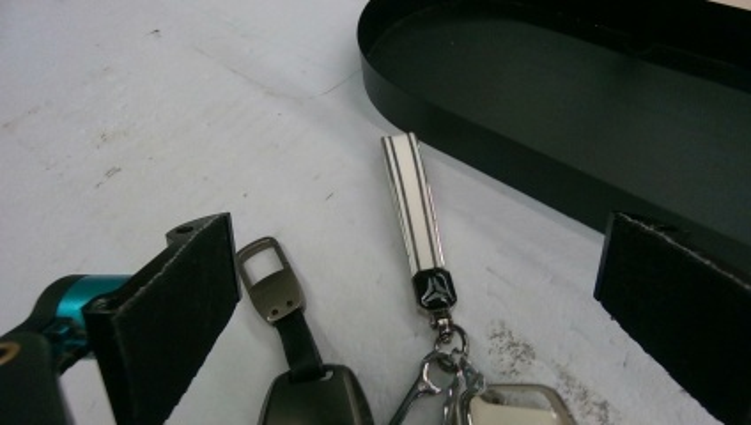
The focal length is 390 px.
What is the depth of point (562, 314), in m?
0.15
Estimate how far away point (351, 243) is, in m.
0.18
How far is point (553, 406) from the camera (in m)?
0.13
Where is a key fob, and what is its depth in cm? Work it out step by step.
Location: (326, 401)
Endpoints: (268, 394), (363, 394)
Span in pixels = 363 - 268 = 95 px
Actual span ≈ 3.2 cm
Depth = focal length × actual span / span in pixels = 390 × 3.2 / 95 = 13.1 cm
